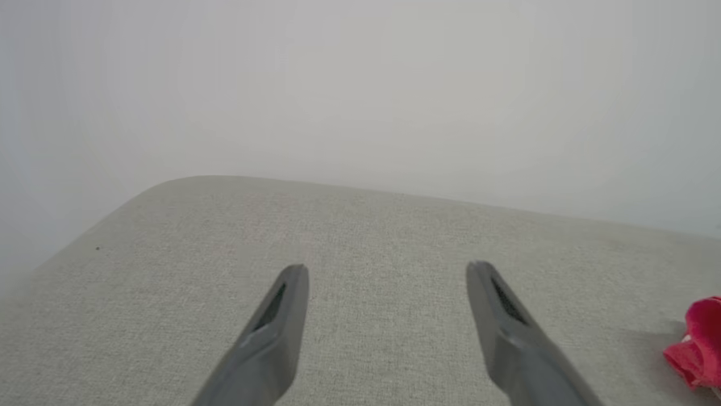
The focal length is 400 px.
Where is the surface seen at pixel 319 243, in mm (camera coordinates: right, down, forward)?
(-38, 38, 379)

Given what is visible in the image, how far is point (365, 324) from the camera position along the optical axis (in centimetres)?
28.6

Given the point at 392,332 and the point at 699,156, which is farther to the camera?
the point at 699,156

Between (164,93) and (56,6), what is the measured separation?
0.184m

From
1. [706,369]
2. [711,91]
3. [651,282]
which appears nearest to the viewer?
[706,369]

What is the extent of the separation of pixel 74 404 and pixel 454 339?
23.4cm

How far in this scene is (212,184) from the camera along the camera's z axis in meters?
0.510

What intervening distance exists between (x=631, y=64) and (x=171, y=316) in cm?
67.3

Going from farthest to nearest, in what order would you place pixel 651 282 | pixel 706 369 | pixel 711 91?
pixel 711 91 → pixel 651 282 → pixel 706 369

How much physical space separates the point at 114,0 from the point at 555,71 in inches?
25.64

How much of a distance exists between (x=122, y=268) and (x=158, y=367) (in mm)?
129

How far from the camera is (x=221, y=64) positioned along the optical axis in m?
0.621

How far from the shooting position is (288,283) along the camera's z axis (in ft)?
0.310

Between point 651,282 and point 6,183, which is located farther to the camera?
point 6,183

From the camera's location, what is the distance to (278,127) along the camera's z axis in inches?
25.86

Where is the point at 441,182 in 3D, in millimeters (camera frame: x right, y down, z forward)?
(140, -35, 676)

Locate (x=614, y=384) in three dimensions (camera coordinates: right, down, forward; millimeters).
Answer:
(169, 121, 246)

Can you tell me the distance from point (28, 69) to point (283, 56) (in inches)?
16.20

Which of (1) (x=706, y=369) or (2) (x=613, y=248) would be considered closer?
(1) (x=706, y=369)

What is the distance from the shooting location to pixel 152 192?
19.52 inches

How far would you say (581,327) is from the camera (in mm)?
290

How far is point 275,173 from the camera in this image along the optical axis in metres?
0.690

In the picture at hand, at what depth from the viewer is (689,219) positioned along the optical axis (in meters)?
0.671
